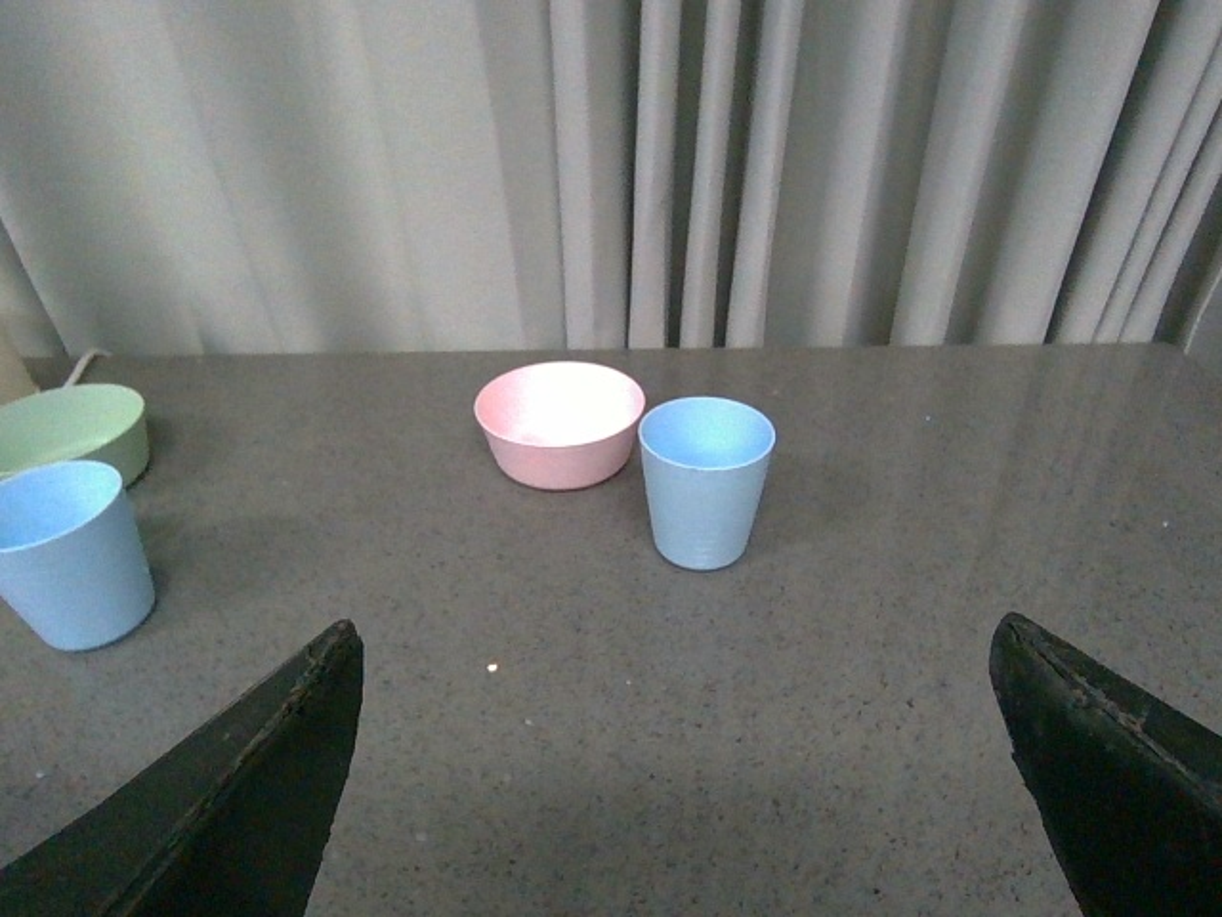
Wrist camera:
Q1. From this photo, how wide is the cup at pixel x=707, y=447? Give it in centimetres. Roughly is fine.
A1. My estimate is 6 centimetres.

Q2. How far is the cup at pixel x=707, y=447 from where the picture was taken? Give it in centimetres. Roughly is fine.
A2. The camera is 47 centimetres from the cup at pixel x=707, y=447.

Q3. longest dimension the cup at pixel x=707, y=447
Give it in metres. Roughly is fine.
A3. 0.10 metres or so.

